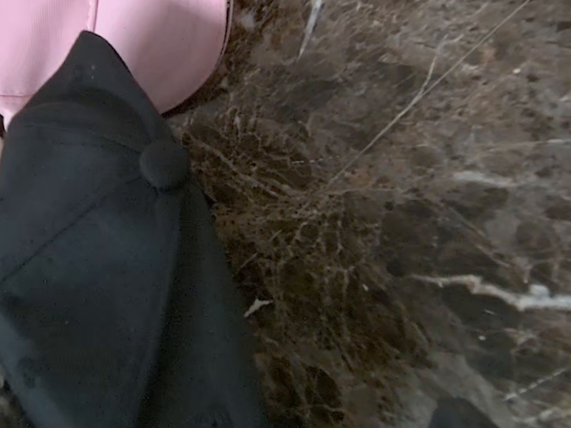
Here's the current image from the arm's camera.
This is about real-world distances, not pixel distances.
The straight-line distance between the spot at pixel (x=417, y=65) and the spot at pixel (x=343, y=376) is eleven centimetres.
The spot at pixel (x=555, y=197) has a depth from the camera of fifteen centimetres.
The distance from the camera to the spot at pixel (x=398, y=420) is seventeen centimetres.
